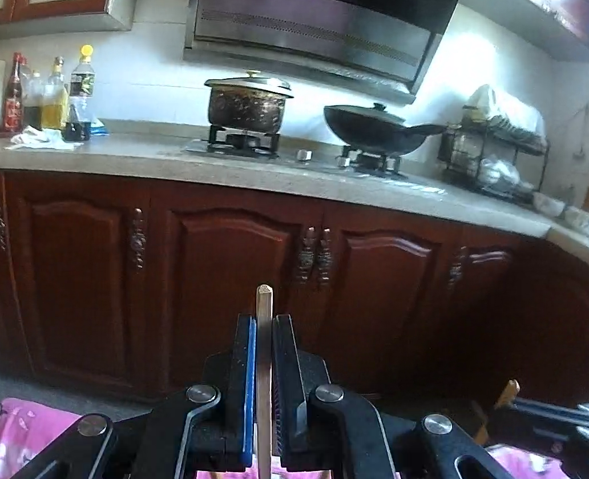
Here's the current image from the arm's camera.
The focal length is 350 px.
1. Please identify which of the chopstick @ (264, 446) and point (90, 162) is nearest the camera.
chopstick @ (264, 446)
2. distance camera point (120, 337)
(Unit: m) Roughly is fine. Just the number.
0.84
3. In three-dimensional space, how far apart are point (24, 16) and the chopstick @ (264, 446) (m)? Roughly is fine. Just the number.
1.28
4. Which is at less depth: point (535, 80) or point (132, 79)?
point (132, 79)
